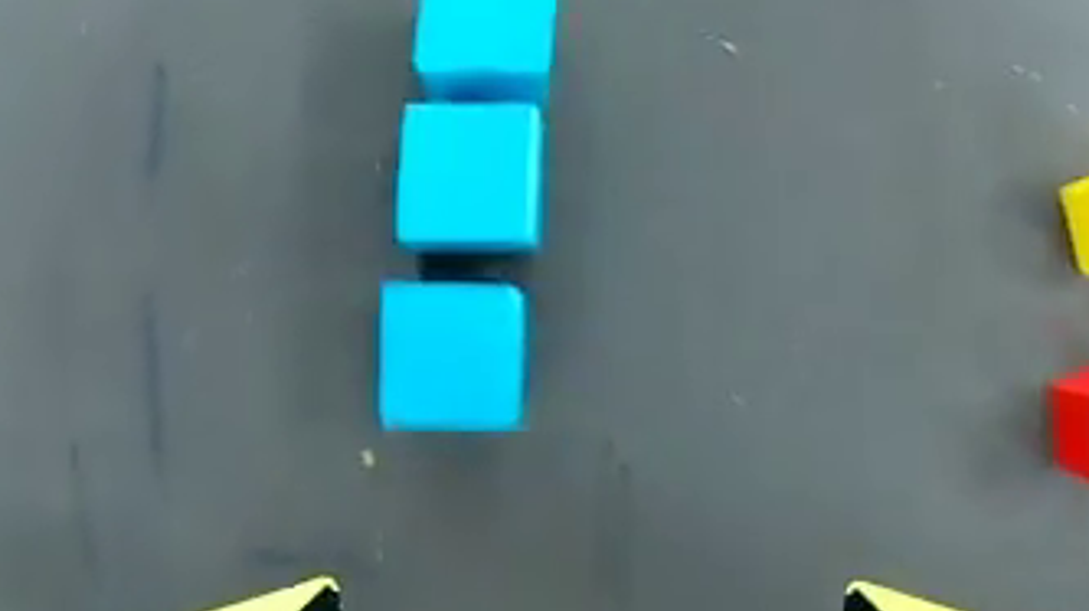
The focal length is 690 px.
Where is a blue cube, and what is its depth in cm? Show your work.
Pixel: (449, 334)
Endpoints: (452, 282), (452, 429)
Apparent size = 429 - 282 = 147 px
Real size ~ 3.1 cm
Depth = focal length * real size / apparent size = 690 * 3.1 / 147 = 14.6 cm
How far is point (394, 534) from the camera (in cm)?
17.4
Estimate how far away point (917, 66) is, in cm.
17.7
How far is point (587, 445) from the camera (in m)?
0.176
